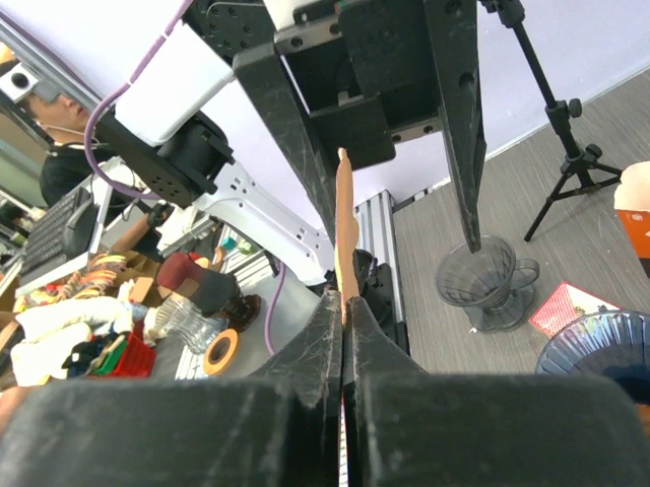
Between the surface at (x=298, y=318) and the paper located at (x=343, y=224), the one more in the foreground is the paper located at (x=343, y=224).
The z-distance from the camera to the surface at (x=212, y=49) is 33.4 cm.
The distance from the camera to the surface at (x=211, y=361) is 90.4 cm.
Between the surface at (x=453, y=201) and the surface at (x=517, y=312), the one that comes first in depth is the surface at (x=517, y=312).
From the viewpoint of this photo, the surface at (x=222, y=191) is 52.5 cm away.
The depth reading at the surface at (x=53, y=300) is 324.7 cm.
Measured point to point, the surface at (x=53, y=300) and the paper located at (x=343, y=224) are 366.9 cm apart.
